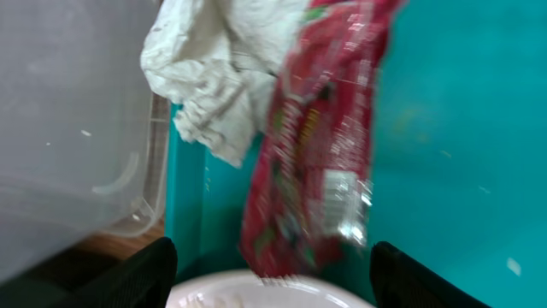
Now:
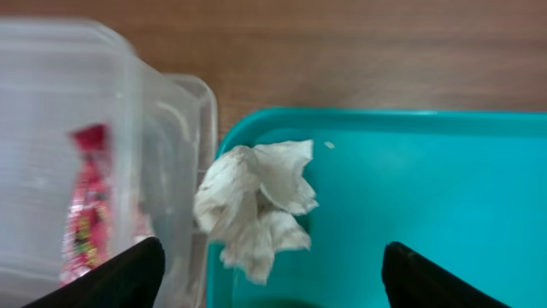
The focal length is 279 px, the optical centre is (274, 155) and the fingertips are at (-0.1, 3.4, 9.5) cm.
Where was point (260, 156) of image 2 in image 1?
out of view
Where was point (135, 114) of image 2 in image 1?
out of view
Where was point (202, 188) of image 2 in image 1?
[154, 30]
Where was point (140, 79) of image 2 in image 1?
out of view
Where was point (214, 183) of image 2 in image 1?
[169, 21]
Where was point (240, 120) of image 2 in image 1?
out of view
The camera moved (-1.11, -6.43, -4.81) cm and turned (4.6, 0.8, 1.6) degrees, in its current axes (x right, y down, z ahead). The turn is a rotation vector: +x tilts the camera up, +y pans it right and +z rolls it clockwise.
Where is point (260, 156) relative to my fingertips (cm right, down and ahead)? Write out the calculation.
Same point in image 1: out of view, so can't triangulate
Estimated depth ~ 17.7 cm
Right of the camera = (x - centre x) * depth / focal length = (260 - 274) * 17.7 / 279 = -0.9 cm
Down from the camera = (y - centre y) * depth / focal length = (156 - 155) * 17.7 / 279 = 0.1 cm
Offset = (right, down, depth) - fingertips = (-0.9, 0.1, 17.7) - (-0.1, 3.4, 9.5) = (-0.8, -3.3, 8.2) cm
Would closing now pinch that exact spot? no
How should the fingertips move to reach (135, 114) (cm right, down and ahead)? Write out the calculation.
Same point in image 1: out of view, so can't triangulate
Estimated depth ~ 21.9 cm
Right of the camera = (x - centre x) * depth / focal length = (135 - 274) * 21.9 / 279 = -10.9 cm
Down from the camera = (y - centre y) * depth / focal length = (114 - 155) * 21.9 / 279 = -3.2 cm
Offset = (right, down, depth) - fingertips = (-10.9, -3.2, 21.9) - (-0.1, 3.4, 9.5) = (-10.8, -6.6, 12.4) cm
Would closing now pinch that exact spot? no
